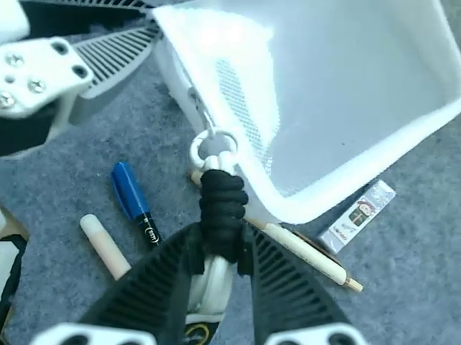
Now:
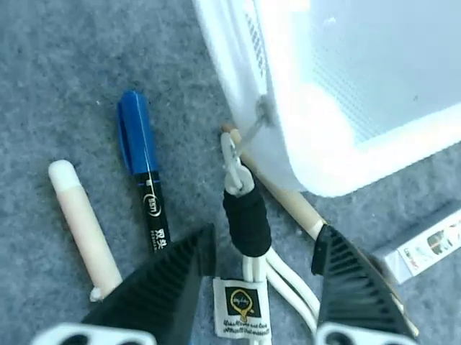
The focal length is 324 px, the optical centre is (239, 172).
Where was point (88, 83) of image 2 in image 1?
[89, 163]
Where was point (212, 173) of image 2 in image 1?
[187, 206]
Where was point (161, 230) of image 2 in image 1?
hidden
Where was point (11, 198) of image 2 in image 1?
[50, 254]
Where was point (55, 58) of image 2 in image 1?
[63, 152]
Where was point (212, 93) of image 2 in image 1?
[176, 149]
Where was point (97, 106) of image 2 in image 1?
[98, 177]
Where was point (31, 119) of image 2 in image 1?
[54, 197]
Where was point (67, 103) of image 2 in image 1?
[77, 180]
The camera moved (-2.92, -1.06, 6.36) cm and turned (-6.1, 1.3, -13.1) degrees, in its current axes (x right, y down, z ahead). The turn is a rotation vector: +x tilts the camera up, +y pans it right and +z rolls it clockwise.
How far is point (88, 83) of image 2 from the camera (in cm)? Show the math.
In image 1: (89, 163)
Lens distortion: small
Corrected for the turn = (89, 163) rotated by (6.1, -1.3, 13.1) degrees = (88, 93)
Disparity in y = 93 − 83 = 10 px
Pixels from centre = 93 − 172 = -79 px
Depth = (focal length × move down − pixels from centre × move ahead) / disparity = (324 × (-1.06) − (-79) × 6.36) / 10 = (-343.44 − (-502.44)) / 10 = 159 / 10 = 15.9 cm
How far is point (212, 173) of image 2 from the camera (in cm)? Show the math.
In image 1: (187, 206)
Lens distortion: small
Corrected for the turn = (187, 206) rotated by (6.1, -1.3, 13.1) degrees = (177, 158)
Disparity in x = 177 − 212 = -35 px
Pixels from centre = 177 − 239 = -62 px
Depth = (focal length × move right − pixels from centre × move ahead) / disparity = (324 × (-2.92) − (-62) × 6.36) / (-35) = (-946.08 − (-394.32)) / (-35) = -551.76 / (-35) = 15.8 cm
